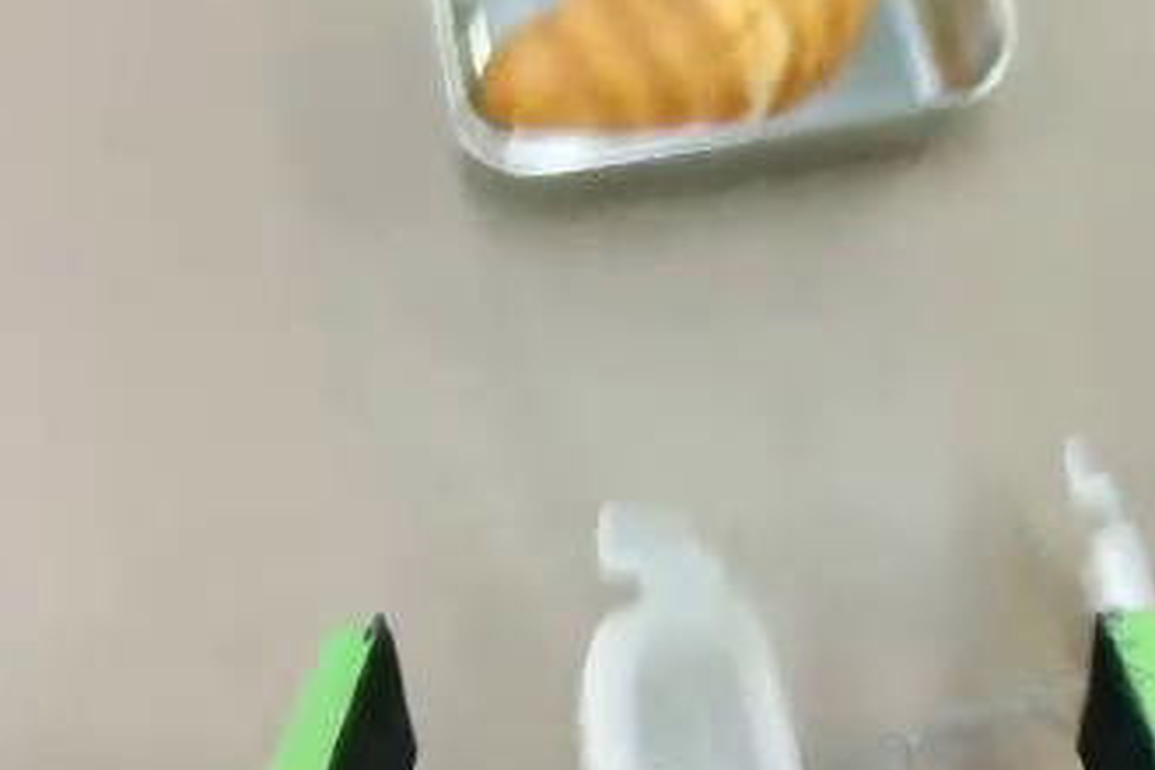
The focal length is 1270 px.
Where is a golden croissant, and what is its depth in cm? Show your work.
Pixel: (698, 29)
Edges: (499, 49), (865, 12)
Size in the image = sqrt((865 - 499)**2 + (49 - 12)**2) = 368 px
Physical size ~ 12.8 cm
Depth = focal length * physical size / size in the image = 1270 * 12.8 / 368 = 44.2 cm
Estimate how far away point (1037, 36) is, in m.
0.462
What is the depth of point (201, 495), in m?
0.391
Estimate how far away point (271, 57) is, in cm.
44.3
